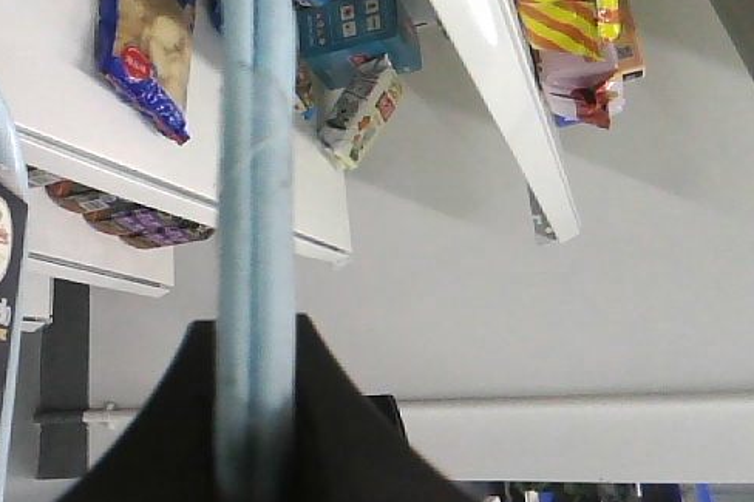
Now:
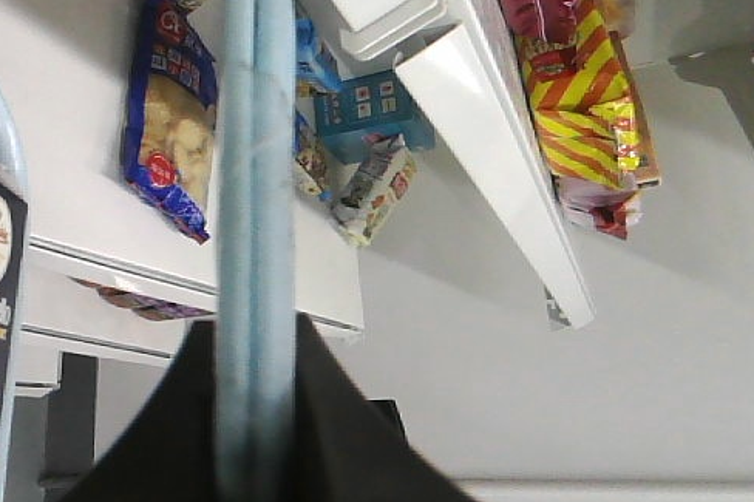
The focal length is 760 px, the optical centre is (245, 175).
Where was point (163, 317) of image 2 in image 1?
[150, 244]
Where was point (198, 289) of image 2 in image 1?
[178, 194]
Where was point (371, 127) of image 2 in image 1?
[356, 47]
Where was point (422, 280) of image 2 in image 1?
[410, 205]
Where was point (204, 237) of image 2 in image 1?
[184, 138]
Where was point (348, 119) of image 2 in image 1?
[333, 39]
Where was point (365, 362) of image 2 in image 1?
[354, 287]
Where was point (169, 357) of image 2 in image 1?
[158, 285]
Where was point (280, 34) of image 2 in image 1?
moved
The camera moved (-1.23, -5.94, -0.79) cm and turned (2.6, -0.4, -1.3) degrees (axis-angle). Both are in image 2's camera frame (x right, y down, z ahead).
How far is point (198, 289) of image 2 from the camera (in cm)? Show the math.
Match in image 1: (178, 194)
Lens distortion: small
Without the rotation = (178, 194) rotated by (-2.6, 0.4, 1.3) degrees = (182, 227)
Parallax in y = 227 - 289 = -62 px
Pixels from centre = 227 - 175 = 52 px
Depth = (focal length × move down - pixels from centre × move ahead) / parallax = (760 × (-5.94) - 52 × (-0.79)) / (-62) = (-4514.4 - (-41.08)) / (-62) = -4473.32 / (-62) = 72.2 cm
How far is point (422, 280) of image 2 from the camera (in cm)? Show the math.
Match in image 1: (410, 205)
Lens distortion: small
Without the rotation = (410, 205) rotated by (-2.6, 0.4, 1.3) degrees = (415, 244)
Parallax in y = 244 - 280 = -36 px
Pixels from centre = 244 - 175 = 69 px
Depth = (focal length × move down - pixels from centre × move ahead) / parallax = (760 × (-5.94) - 69 × (-0.79)) / (-36) = (-4514.4 - (-54.51)) / (-36) = -4459.89 / (-36) = 123.9 cm
